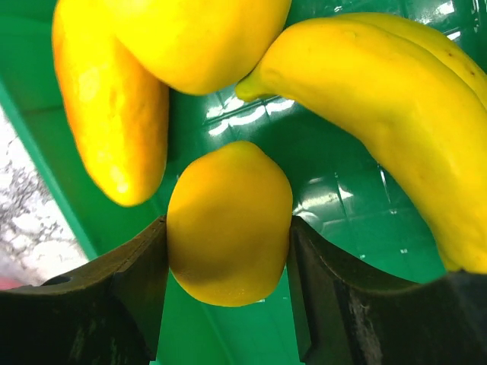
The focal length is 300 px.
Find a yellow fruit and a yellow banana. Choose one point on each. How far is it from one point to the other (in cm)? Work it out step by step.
Yellow fruit: pixel (230, 208), depth: about 11.7 cm
Yellow banana: pixel (376, 84), depth: about 9.2 cm
Offset in the image plane: about 6.2 cm
Depth offset = 11.7 - 9.2 = 2.5 cm
Total distance = sqrt(offset in the image plane^2 + depth offset^2) = sqrt(6.2^2 + 2.5^2) = 6.7 cm
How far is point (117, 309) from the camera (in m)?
0.08
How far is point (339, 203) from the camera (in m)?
0.18
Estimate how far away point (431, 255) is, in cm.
17.4
